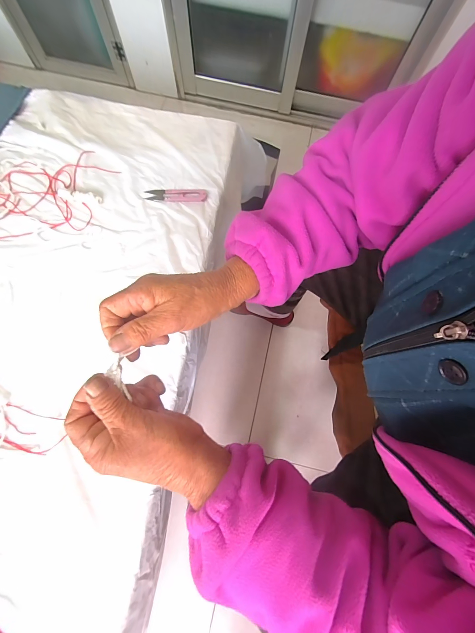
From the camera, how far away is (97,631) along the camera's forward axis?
0.292 meters

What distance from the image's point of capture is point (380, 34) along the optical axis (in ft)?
2.835

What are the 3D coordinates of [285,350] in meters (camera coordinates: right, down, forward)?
(0.145, 0.103, 0.805)

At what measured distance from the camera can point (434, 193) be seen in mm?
186

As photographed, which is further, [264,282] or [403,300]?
[264,282]

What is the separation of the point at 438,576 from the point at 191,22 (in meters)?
1.394

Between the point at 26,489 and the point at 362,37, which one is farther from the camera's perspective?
the point at 362,37

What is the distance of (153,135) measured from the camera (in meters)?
0.486

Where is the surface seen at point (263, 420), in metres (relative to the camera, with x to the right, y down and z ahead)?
(0.073, 0.292, 0.745)

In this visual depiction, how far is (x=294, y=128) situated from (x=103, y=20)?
0.769 metres

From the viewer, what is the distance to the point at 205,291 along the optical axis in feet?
0.772

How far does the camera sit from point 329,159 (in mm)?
269

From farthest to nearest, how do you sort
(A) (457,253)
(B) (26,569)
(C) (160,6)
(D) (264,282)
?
(C) (160,6), (B) (26,569), (D) (264,282), (A) (457,253)

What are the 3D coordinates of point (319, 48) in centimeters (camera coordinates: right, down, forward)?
(29.8, -97.6, 96.6)

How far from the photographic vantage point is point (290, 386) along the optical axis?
0.777m

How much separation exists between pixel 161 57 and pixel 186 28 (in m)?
0.185

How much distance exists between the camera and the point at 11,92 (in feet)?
1.665

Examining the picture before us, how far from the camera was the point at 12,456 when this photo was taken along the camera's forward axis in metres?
0.334

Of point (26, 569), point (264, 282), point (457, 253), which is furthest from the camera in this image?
point (26, 569)

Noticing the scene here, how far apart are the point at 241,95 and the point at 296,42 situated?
9.55 inches

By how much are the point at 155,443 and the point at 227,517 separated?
73mm

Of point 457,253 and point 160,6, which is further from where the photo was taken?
point 160,6

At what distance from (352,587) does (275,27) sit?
1357 millimetres
